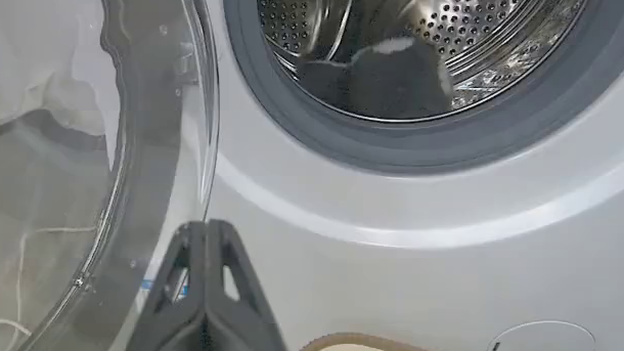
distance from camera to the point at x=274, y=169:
527 mm.
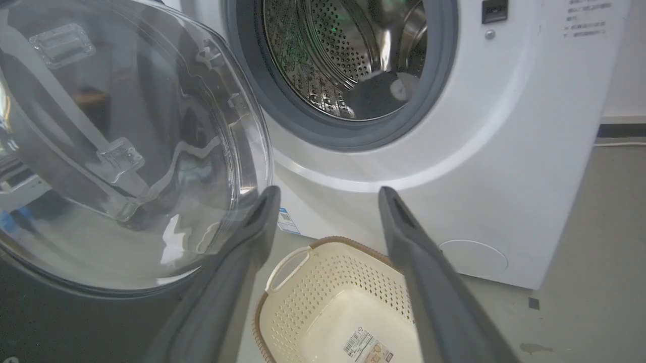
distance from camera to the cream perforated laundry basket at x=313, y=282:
528 mm.
